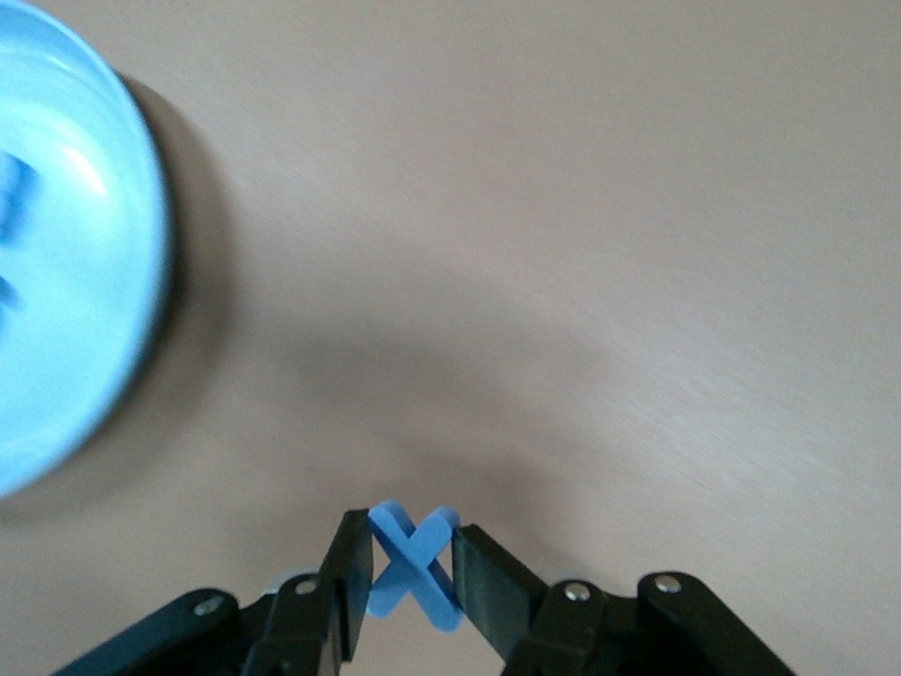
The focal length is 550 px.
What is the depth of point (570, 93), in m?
0.194
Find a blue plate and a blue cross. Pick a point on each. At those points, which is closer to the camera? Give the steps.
Blue plate: at (86, 238), depth: about 21.1 cm
Blue cross: at (414, 571), depth: about 14.0 cm
Compare the depths: 14.0 < 21.1
Closer: blue cross
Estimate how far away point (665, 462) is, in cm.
18.3
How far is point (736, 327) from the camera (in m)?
0.182
